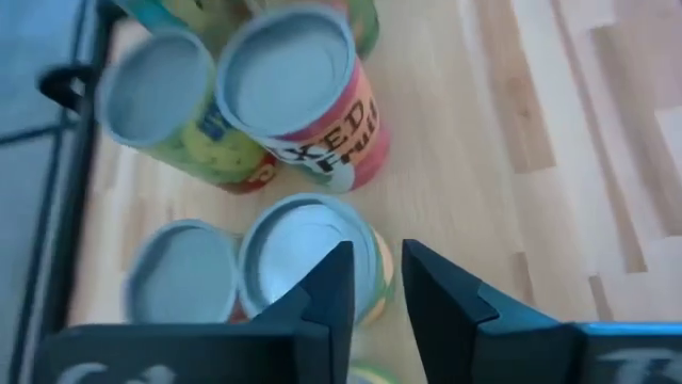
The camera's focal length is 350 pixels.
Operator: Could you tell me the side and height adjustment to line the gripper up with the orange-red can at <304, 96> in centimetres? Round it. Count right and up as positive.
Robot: -3, 5
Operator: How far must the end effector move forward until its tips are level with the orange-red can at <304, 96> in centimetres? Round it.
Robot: 5
